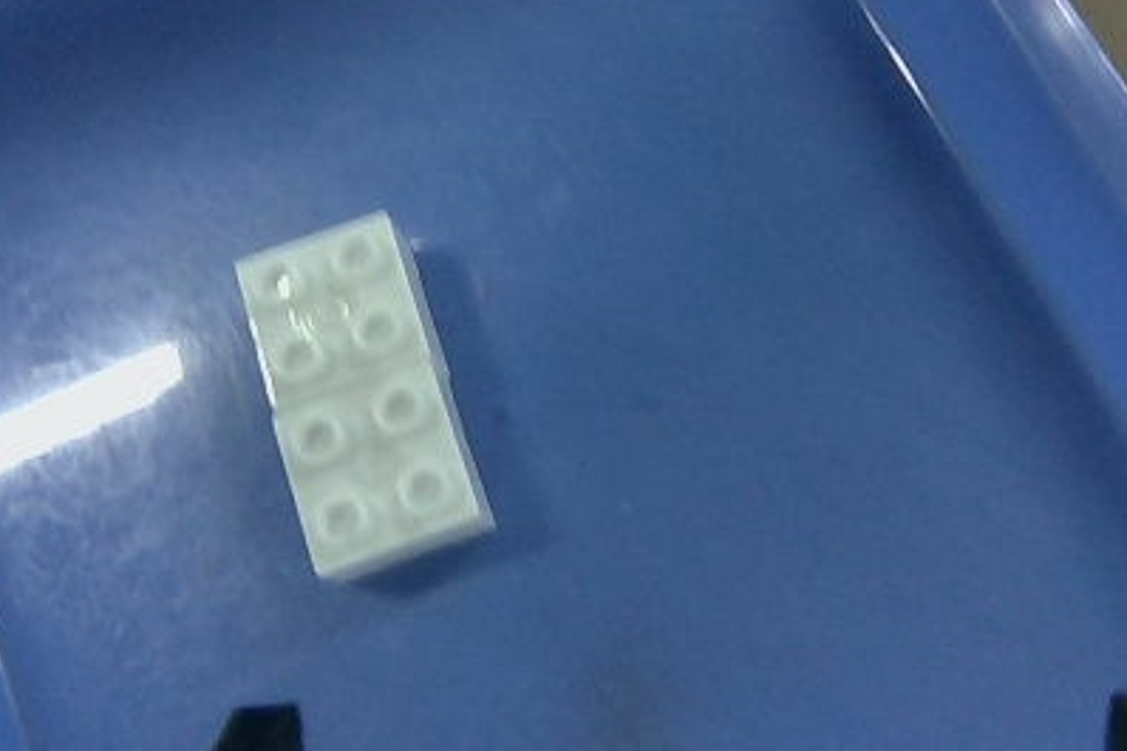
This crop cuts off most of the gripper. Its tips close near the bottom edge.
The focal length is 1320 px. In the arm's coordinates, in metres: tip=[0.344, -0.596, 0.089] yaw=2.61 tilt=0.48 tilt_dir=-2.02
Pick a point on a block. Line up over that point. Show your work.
Block: pixel (378, 457)
Where the gripper would land: (693, 745)
Gap right in the image ≈ -0.056 m
Gap up in the image ≈ 0.050 m
Image right, in the arm's axes = (cos(yaw), sin(yaw)) = (cos(2.61), sin(2.61)) = (-0.862, 0.507)
Image up, in the arm's axes = (-sin(yaw), cos(yaw)) = (-0.507, -0.862)
Move = gap right · image right + gap up · image up = -0.056 · (-0.862, 0.507) + 0.050 · (-0.507, -0.862) = (0.023, -0.071) m
Target = tip + move = (0.344, -0.596) + (0.023, -0.071) = (0.367, -0.667) m
Length of the move = √(0.023² + (-0.071)²) = 0.075 m
Lined up to begin with (within 0.02 m)? 0.075 ≥ 0.02, so no
